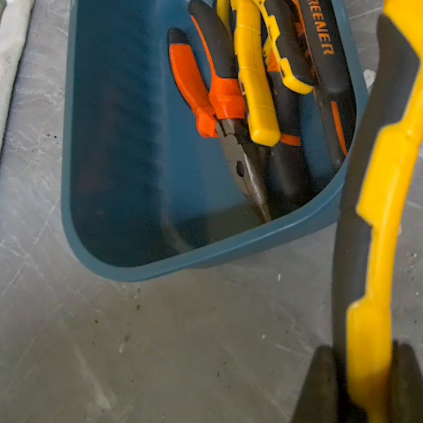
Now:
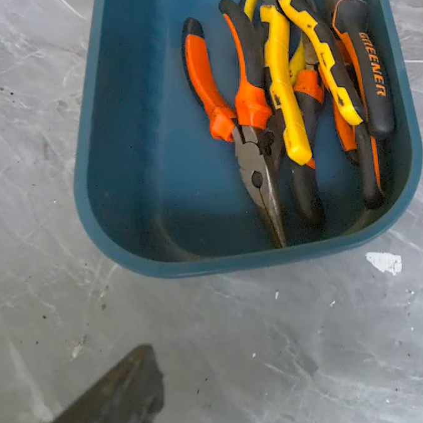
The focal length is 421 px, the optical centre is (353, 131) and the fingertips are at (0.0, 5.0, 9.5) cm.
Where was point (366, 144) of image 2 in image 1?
[326, 109]
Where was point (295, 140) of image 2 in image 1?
[257, 123]
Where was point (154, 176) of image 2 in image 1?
[161, 183]
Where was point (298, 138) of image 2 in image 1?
[261, 120]
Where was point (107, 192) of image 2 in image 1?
[101, 210]
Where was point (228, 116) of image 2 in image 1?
[209, 113]
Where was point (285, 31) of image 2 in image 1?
[253, 14]
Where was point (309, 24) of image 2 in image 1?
[260, 0]
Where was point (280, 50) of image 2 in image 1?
[248, 35]
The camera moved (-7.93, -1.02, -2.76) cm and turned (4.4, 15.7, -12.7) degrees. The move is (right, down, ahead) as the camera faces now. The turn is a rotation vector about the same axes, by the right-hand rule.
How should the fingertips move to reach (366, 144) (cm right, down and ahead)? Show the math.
Match in image 1: (326, 109)
Lens distortion: small
With the camera's turn undone = (326, 109) rotated by (-4.4, -15.7, 12.7) degrees = (208, 122)
Shift in x = 208 - 366 = -158 px
Pixels from centre = 208 - 353 = -145 px
Depth = (focal length × move right - pixels from centre × move ahead) / shift = (421 × (-7.93) - (-145) × (-2.76)) / (-158) = (-3338.53 - 400.2) / (-158) = -3738.73 / (-158) = 23.7 cm
Right of the camera = (x - centre x) × depth / focal length = (366 - 353) × 23.7 / 421 = 0.7 cm
Down from the camera = (y - centre y) × depth / focal length = (144 - 131) × 23.7 / 421 = 0.7 cm
Offset = (right, down, depth) - fingertips = (0.7, 0.7, 23.7) - (0.0, 5.0, 9.5) = (0.7, -4.3, 14.2) cm
Between the fingers? no
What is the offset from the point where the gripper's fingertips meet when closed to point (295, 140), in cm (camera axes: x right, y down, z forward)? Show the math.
Match in image 1: (257, 123)
Lens distortion: small
With the camera's turn undone = (257, 123) rotated by (-4.4, -15.7, 12.7) degrees = (126, 119)
Shift in x = 126 - 295 = -169 px
Pixels from centre = 126 - 353 = -227 px
Depth = (focal length × move right - pixels from centre × move ahead) / shift = (421 × (-7.93) - (-227) × (-2.76)) / (-169) = (-3338.53 - 626.52) / (-169) = -3965.05 / (-169) = 23.5 cm
Right of the camera = (x - centre x) × depth / focal length = (295 - 353) × 23.5 / 421 = -3.2 cm
Down from the camera = (y - centre y) × depth / focal length = (140 - 131) × 23.5 / 421 = 0.5 cm
Offset = (right, down, depth) - fingertips = (-3.2, 0.5, 23.5) - (0.0, 5.0, 9.5) = (-3.2, -4.5, 14.0) cm
Between the fingers? no
